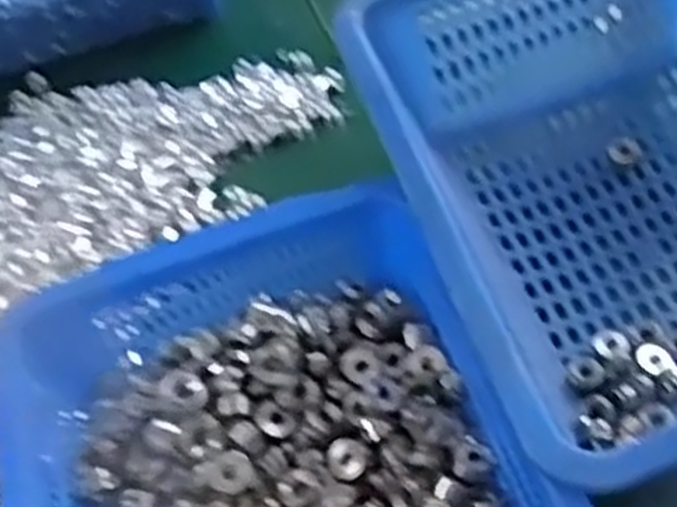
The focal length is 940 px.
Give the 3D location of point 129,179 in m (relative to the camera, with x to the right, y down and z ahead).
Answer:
(-0.132, -0.046, 0.684)

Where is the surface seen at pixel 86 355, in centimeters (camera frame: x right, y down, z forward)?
(-12.3, 5.4, 51.6)

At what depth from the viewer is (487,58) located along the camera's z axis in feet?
2.059

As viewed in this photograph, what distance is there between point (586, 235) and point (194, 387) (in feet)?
0.864

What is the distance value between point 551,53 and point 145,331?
32.0cm

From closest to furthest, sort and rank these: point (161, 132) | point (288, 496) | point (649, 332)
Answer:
point (288, 496), point (649, 332), point (161, 132)

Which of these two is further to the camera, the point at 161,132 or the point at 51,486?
the point at 161,132

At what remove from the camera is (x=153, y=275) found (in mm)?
533

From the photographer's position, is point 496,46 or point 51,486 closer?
point 51,486

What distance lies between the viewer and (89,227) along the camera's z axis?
657 millimetres

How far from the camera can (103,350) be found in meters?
0.519

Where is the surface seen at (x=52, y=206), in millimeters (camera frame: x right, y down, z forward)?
(-177, -27, 671)

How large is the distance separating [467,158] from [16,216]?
293mm

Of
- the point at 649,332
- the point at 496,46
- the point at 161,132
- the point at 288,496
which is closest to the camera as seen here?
the point at 288,496

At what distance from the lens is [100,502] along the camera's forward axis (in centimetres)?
47.8

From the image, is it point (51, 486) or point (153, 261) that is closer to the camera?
point (51, 486)

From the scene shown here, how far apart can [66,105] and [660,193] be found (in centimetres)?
43.6

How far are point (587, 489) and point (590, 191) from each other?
0.915ft

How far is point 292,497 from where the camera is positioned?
0.470m

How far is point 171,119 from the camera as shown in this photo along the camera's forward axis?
0.729m

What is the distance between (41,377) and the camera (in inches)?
19.85

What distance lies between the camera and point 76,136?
2.384 ft

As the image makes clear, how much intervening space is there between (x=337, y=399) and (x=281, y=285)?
80 mm
